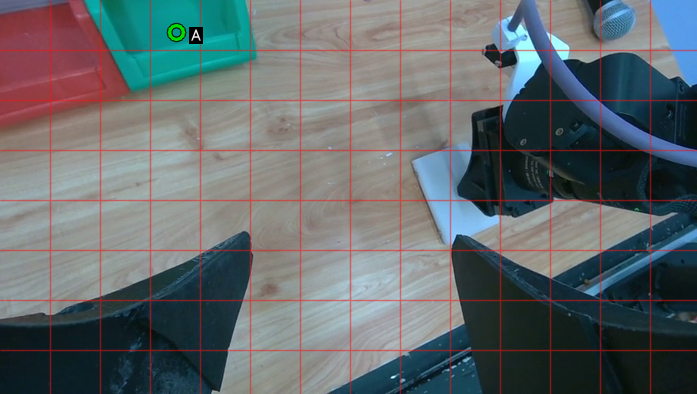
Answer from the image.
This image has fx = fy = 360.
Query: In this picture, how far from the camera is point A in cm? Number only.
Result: 36.2
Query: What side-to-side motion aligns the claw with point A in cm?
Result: left 18.3
